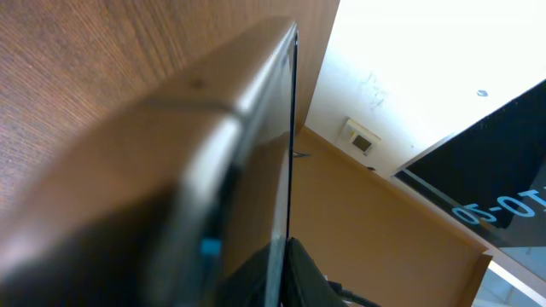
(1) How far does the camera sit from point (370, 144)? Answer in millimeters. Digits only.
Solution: 915
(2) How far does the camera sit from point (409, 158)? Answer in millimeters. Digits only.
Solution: 831
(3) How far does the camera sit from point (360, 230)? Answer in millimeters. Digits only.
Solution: 950
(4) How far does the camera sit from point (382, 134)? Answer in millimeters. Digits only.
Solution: 828
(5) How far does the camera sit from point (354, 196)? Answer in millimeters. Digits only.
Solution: 996
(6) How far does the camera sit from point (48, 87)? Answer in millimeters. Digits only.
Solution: 199
